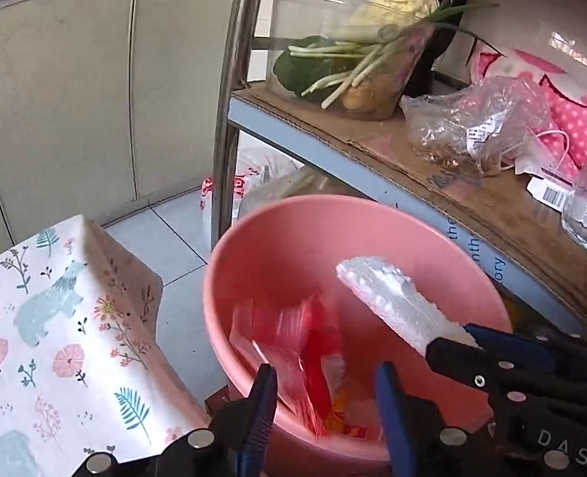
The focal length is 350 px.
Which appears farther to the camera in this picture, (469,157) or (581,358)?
(469,157)

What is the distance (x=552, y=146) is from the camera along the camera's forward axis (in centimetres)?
37.5

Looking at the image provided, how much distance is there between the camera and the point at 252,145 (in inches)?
43.41

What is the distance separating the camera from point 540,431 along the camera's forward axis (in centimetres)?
7.1

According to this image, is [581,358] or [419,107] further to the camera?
[419,107]

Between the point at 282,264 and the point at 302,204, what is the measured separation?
54 millimetres

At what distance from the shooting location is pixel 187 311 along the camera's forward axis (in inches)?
30.77

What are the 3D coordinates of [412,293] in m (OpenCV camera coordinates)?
(0.067, 0.030, 0.189)

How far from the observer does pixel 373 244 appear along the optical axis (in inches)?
12.70

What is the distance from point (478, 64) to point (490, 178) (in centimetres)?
28.6

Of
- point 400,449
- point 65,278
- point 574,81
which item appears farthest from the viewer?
point 574,81

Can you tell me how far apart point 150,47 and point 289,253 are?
752 mm

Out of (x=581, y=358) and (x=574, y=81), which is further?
(x=574, y=81)

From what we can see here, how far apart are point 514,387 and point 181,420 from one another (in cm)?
14.6

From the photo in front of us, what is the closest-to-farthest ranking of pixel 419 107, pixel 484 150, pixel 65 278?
1. pixel 65 278
2. pixel 484 150
3. pixel 419 107

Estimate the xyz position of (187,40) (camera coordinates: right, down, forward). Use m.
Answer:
(-0.288, -0.527, 0.793)

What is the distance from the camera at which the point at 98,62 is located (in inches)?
25.94

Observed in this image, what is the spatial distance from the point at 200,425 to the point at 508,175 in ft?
1.387

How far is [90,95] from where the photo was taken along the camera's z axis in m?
0.693

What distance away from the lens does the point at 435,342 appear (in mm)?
157

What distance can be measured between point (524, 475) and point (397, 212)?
0.267 m

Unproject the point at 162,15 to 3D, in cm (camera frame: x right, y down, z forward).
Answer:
(-33.2, -56.0, 69.9)

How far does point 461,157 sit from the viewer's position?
32.5cm
